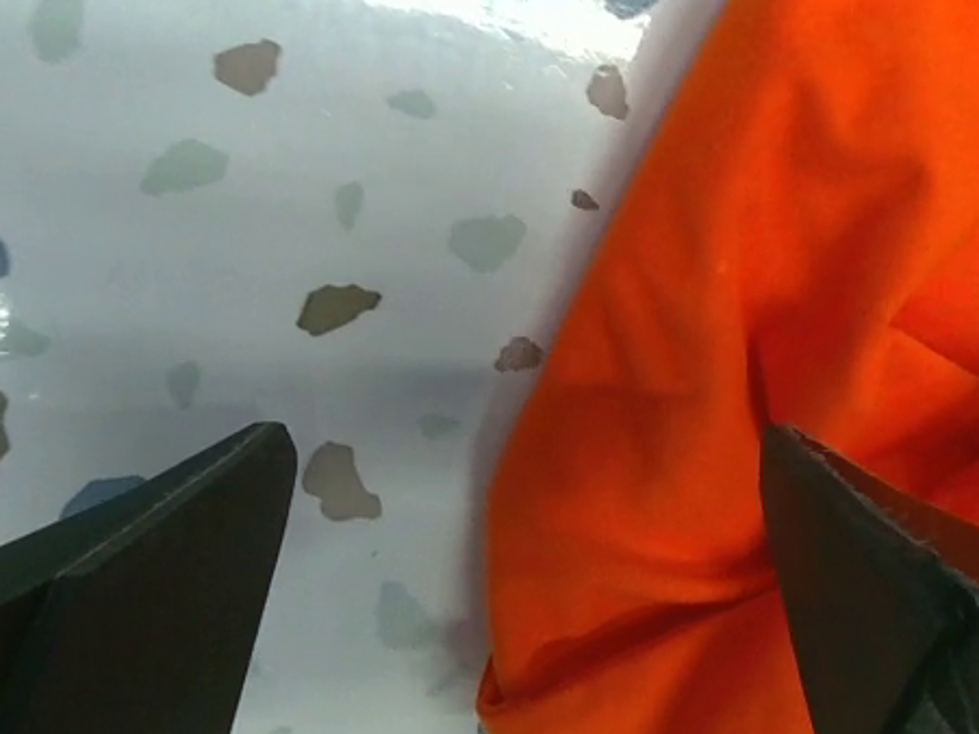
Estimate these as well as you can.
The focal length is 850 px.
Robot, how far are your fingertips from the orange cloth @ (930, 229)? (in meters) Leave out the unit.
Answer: 0.088
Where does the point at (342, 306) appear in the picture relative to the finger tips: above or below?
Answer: above
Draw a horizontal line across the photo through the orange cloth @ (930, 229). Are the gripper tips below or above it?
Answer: below
